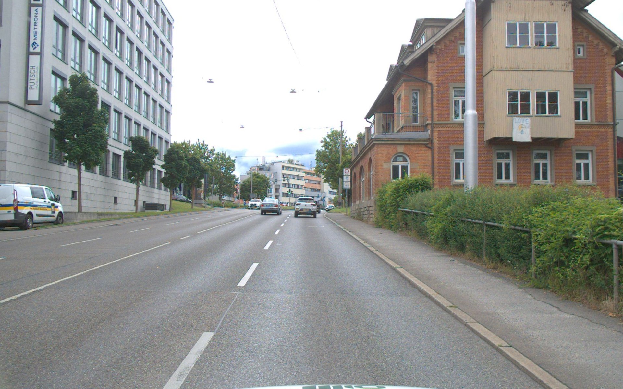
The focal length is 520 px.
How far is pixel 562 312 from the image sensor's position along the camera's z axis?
6950mm

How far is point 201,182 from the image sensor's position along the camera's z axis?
6462 cm

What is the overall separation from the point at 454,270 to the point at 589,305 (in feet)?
12.3

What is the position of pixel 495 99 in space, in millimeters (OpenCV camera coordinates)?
(9467, -4620, 27703)

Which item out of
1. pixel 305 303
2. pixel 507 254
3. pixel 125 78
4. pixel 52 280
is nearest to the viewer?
pixel 305 303

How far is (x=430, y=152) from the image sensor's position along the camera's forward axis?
28.8 m

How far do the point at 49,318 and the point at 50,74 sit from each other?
3073 centimetres

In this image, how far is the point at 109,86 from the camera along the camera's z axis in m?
43.3

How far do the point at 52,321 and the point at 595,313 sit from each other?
22.0ft

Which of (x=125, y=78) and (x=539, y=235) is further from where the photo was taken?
(x=125, y=78)

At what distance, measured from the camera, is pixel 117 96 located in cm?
4497

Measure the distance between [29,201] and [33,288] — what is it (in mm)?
17697

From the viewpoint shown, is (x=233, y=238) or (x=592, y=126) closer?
(x=233, y=238)

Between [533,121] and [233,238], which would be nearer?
[233,238]

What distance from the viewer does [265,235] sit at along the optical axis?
2019 cm

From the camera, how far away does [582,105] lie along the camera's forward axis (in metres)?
29.4

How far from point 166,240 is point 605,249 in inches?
532

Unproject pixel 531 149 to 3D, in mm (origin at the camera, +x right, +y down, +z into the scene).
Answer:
(11908, -2211, 28956)

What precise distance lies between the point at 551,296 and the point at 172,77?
198 feet

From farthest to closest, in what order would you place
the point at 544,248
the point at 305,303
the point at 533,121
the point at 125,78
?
the point at 125,78
the point at 533,121
the point at 544,248
the point at 305,303

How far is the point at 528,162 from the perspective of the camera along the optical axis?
28.9 metres

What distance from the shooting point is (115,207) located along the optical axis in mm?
44043

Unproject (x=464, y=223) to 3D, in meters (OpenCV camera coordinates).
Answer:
(3.75, 0.78, 13.31)
